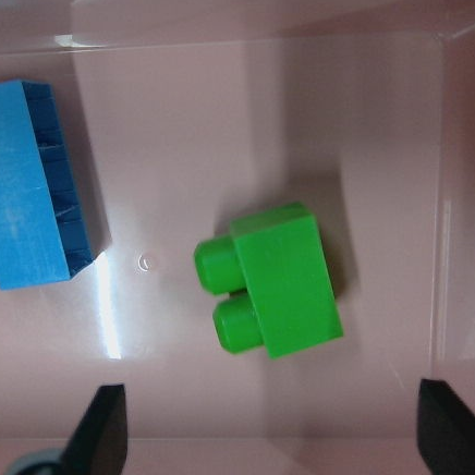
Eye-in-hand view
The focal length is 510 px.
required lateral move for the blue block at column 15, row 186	left
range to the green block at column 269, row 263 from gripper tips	8.3 cm
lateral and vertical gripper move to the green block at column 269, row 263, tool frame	right 0.5 cm; up 2.6 cm
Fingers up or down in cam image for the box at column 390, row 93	up
